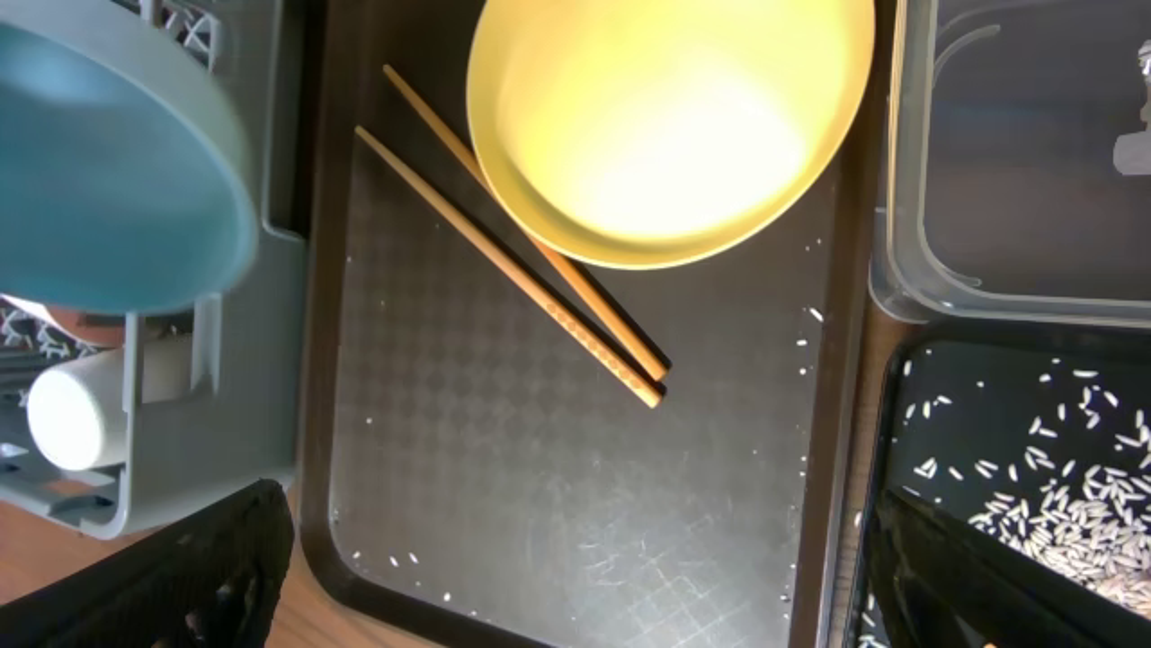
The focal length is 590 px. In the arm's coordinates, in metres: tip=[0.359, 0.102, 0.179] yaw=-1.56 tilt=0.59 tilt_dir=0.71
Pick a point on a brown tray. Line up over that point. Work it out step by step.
Brown tray: pixel (576, 470)
Going straight down, the gripper lands at: (732, 403)
Offset right in the picture: about -0.077 m
Offset up in the picture: about -0.039 m
Picture right, in the arm's axes = (cos(yaw), sin(yaw)) = (cos(-1.56), sin(-1.56)) = (0.011, -1.000)
Picture up, in the arm's axes = (-sin(yaw), cos(yaw)) = (1.000, 0.011)
Move = offset right * picture right + offset up * picture up = -0.077 * (0.011, -1.000) + (-0.039) * (1.000, 0.011) = (-0.040, 0.077) m
Goal = tip + move = (0.359, 0.102) + (-0.040, 0.077) = (0.319, 0.179) m
Length of the move = sqrt((-0.040)^2 + 0.077^2) = 0.087 m
Lined up before the move (within 0.02 m)? 0.087 >= 0.02, so no
